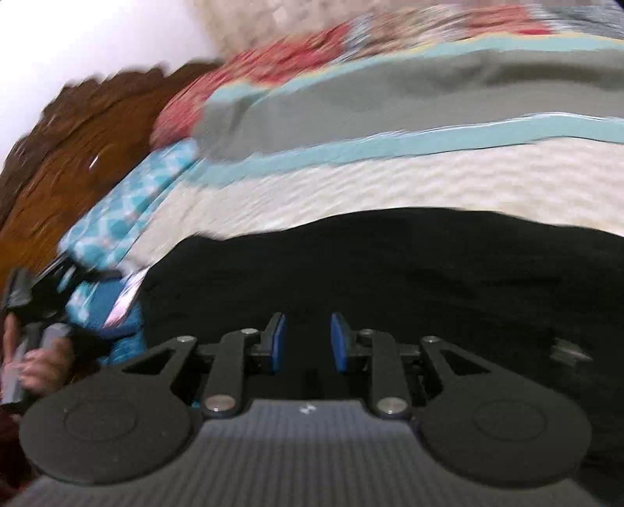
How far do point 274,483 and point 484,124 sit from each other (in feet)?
1.59

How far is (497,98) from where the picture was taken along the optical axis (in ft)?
1.25

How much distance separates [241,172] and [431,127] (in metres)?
0.41

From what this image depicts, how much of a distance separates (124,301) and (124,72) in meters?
1.00

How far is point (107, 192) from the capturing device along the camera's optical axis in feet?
2.76

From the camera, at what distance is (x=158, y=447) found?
3.9 centimetres

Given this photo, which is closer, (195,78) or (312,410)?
(312,410)

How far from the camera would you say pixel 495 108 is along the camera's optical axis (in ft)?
1.21

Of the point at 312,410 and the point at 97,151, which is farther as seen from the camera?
the point at 97,151

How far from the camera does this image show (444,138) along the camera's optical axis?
1.246ft

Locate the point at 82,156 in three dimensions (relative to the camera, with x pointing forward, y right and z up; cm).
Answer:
(77.3, -79.5, 33.7)

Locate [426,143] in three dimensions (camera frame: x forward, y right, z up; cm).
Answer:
(39.1, 18.1, 16.1)

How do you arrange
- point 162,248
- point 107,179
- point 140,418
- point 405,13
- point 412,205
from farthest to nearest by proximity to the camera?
point 107,179
point 405,13
point 162,248
point 412,205
point 140,418

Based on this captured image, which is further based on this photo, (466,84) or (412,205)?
(466,84)

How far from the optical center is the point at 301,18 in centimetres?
102.4

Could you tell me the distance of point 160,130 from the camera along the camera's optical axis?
2.802ft

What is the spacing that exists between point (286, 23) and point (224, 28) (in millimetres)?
360

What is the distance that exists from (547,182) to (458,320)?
202mm

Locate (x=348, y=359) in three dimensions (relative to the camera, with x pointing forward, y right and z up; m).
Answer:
(0.088, 0.014, -0.035)

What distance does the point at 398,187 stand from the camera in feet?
1.14

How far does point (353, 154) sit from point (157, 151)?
2.444 ft

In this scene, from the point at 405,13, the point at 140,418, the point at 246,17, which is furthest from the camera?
the point at 246,17

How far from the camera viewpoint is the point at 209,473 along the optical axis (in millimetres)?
36
